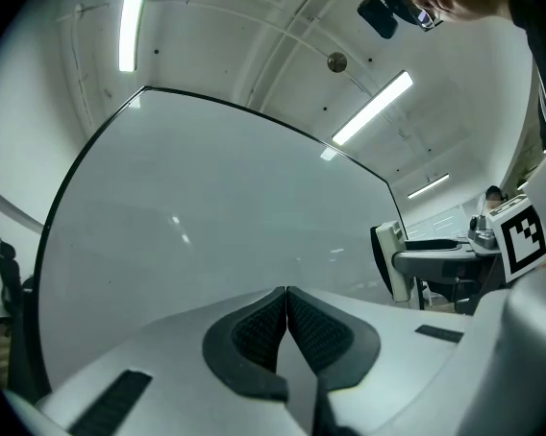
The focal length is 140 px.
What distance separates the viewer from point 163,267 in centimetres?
18.5

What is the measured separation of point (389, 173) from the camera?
331.2 centimetres

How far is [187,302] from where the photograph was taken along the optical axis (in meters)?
0.18

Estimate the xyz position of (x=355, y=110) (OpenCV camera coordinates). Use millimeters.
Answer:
(1404, -1882, 1968)

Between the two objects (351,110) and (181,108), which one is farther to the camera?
(351,110)

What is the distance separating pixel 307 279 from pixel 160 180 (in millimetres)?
342

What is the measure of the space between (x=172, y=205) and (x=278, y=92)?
7.902 feet

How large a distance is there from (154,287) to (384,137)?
3842 millimetres

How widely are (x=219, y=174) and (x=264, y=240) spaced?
0.538 feet

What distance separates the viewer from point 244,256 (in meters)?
0.24

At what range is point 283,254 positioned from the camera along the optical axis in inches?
10.82

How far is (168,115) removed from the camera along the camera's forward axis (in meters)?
0.28

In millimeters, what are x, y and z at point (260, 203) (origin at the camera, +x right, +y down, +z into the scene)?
(-25, -31, 300)

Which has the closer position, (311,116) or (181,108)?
(181,108)

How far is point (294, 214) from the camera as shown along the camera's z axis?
325mm

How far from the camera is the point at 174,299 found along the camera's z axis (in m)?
0.17

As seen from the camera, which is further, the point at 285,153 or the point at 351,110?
the point at 351,110

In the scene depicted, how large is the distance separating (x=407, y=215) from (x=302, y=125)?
4.46m

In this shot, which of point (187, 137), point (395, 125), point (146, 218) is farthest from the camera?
point (395, 125)

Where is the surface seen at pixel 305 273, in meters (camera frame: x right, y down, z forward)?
(0.065, 0.112, 0.278)

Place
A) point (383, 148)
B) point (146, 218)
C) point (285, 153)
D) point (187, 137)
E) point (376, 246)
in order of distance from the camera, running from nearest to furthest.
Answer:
point (376, 246) → point (146, 218) → point (187, 137) → point (285, 153) → point (383, 148)

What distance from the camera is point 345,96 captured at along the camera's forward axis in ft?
5.78

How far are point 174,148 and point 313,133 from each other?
2839mm
